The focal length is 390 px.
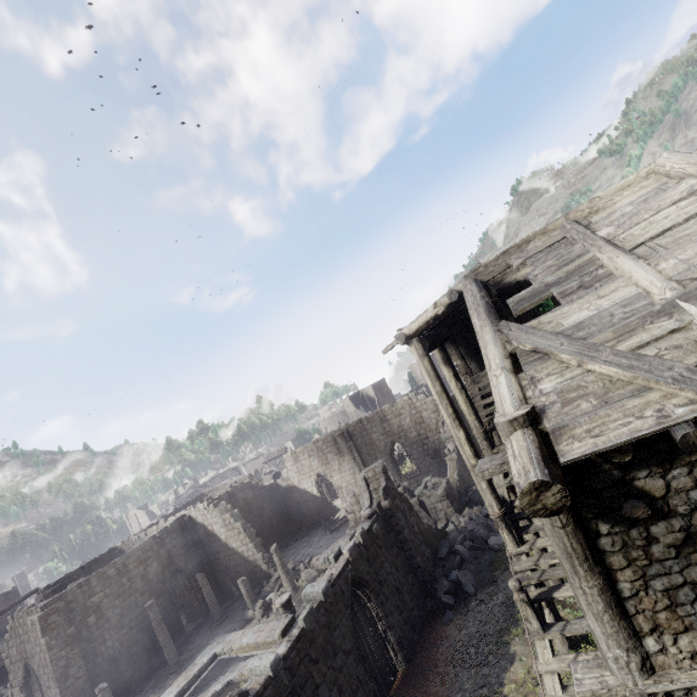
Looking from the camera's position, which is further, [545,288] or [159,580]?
[159,580]

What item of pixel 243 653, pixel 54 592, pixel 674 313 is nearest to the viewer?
pixel 674 313

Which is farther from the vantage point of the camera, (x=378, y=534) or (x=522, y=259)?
(x=378, y=534)

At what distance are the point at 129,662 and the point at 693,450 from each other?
102 feet

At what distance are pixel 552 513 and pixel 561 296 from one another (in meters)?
4.10

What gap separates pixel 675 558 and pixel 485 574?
1307 centimetres

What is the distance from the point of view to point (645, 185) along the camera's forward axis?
796 cm

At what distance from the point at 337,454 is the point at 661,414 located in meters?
32.5

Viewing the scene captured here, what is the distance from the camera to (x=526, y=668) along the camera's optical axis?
417 inches

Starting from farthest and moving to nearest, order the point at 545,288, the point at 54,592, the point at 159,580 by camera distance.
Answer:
the point at 54,592 > the point at 159,580 > the point at 545,288

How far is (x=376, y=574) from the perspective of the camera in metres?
14.2

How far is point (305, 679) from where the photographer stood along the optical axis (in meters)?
10.1

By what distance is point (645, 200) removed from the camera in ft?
24.9

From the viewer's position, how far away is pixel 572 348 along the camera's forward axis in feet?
18.7

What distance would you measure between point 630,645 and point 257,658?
28.2 feet

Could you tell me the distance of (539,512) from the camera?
4.62 metres

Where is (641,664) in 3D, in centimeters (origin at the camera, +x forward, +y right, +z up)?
(480, 352, -379)

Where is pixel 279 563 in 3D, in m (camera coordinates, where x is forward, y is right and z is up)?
(23.24, -4.03, -12.51)

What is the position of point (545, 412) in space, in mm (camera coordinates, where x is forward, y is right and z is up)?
(5295, 2674, -867)

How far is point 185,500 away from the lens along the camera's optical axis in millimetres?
71716

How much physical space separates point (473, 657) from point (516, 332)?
1105 centimetres

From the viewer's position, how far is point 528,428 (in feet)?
16.9

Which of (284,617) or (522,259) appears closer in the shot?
(522,259)
